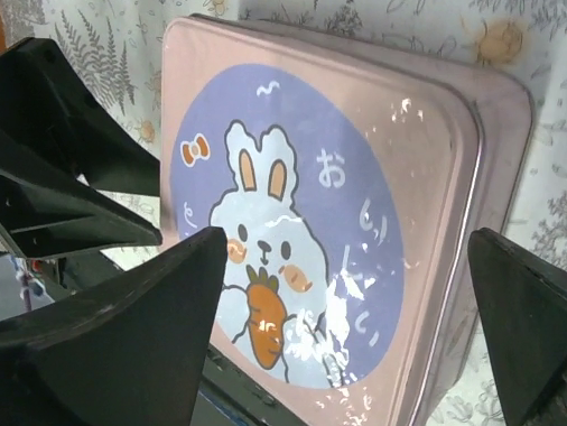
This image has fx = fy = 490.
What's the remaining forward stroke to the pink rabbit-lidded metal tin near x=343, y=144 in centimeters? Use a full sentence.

Along the tool axis, the pink rabbit-lidded metal tin sits beyond the tool tip by 5.2 centimeters.

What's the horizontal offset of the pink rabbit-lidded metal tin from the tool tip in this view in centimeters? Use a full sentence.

The sideways correction needed to align the end effector with the pink rabbit-lidded metal tin is 0.2 centimeters to the left.

